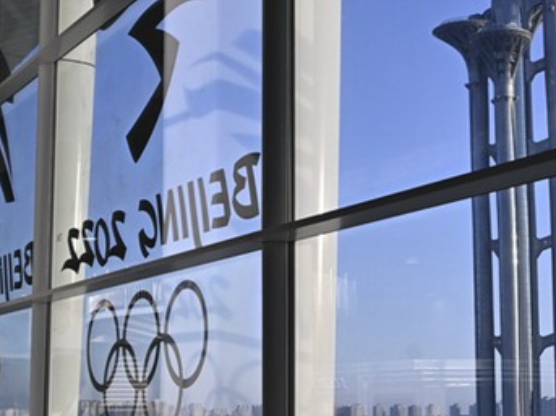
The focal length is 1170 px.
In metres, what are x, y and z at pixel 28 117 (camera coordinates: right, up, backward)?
(-2.41, 0.89, -11.18)

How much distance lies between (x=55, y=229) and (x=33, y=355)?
1.16 m

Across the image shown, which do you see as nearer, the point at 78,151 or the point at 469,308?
the point at 469,308

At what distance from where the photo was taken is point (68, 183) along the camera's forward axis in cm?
995

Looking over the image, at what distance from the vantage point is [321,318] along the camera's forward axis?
21.8 feet

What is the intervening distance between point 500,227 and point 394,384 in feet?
3.39

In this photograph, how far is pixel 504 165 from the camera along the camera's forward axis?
213 inches

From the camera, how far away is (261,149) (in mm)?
7042

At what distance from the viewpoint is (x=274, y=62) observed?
687cm

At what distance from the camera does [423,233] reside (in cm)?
604

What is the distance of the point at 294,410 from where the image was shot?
259 inches

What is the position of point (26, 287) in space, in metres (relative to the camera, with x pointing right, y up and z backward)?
(-2.36, -0.74, -10.81)

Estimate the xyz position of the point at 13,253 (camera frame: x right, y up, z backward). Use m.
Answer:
(-2.59, -0.44, -11.27)

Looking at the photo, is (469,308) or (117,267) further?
(117,267)

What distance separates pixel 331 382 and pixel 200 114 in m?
2.38

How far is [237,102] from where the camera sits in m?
7.59

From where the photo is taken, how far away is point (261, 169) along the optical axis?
7013 mm

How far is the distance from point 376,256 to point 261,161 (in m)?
1.06

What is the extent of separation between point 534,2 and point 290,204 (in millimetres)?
1799

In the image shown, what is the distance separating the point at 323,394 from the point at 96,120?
3947 mm
